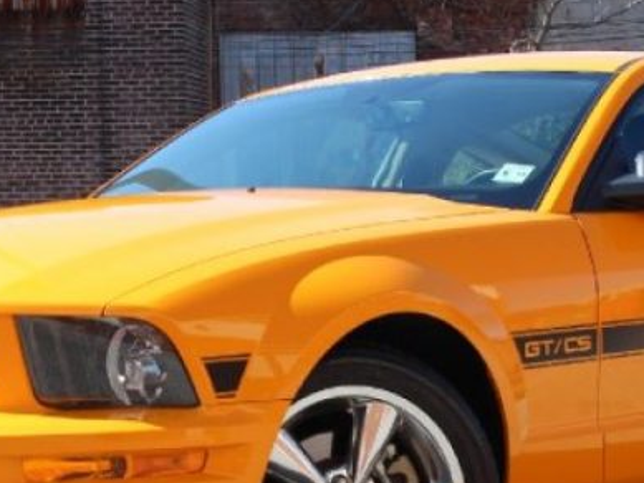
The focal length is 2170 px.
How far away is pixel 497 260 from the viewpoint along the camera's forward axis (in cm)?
524

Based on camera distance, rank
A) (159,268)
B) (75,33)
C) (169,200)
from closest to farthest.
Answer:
(159,268) → (169,200) → (75,33)

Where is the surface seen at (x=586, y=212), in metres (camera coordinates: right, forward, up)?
(0.68, 5.60, 0.07)

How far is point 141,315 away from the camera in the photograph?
14.9ft

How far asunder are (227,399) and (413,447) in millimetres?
602

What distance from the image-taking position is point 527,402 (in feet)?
17.3

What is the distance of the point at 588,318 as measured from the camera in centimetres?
544

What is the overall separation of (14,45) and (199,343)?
2164 centimetres

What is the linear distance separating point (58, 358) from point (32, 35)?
21562 mm

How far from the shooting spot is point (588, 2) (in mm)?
28100

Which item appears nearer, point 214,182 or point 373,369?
point 373,369

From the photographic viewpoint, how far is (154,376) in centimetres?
458

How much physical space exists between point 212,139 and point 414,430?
5.65 ft

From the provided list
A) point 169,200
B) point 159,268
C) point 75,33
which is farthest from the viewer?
point 75,33

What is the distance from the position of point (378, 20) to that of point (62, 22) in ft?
14.0

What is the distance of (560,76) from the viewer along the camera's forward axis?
6.09 metres

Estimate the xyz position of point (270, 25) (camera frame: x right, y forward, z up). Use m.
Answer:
(-0.65, 27.68, 2.73)

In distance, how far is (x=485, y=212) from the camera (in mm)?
5423

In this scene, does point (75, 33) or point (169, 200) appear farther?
point (75, 33)

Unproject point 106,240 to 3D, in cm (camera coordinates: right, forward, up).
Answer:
(-49, 495, 0)

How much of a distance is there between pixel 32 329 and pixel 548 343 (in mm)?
1383

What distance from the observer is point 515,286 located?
525 cm

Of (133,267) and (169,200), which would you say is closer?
(133,267)
